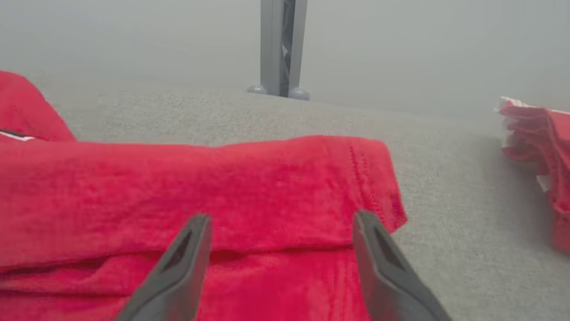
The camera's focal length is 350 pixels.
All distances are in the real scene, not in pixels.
Going straight from the spot at pixel (0, 257) to the spot at pixel (416, 56) covers 0.595 m.
From where the picture was taken, the spot at pixel (528, 80) is about 0.577 m away.
The z-distance from the camera to the spot at pixel (108, 6) is 0.601 m.
From where the picture was taken, the spot at pixel (0, 257) is about 0.124 m away.
The spot at pixel (108, 6) lies at a distance from the spot at pixel (368, 77) of about 0.453 m.
